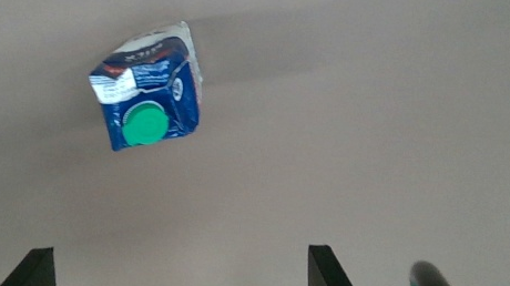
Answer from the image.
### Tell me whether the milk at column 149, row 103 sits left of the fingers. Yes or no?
yes

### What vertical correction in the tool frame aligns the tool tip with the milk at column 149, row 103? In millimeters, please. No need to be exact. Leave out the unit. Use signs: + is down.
-36

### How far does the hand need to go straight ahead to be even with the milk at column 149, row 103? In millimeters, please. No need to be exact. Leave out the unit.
165

